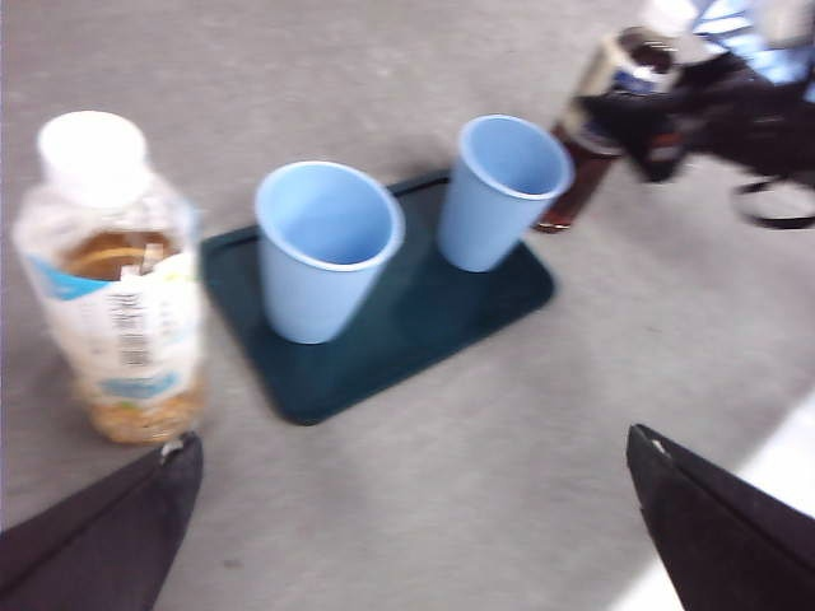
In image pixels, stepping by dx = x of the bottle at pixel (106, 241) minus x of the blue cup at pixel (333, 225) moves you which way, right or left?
Left.
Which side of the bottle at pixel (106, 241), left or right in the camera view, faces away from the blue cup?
Left.
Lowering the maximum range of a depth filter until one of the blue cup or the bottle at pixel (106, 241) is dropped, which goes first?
The blue cup.
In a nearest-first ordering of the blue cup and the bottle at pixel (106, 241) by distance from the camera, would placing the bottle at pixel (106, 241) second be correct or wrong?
Wrong.
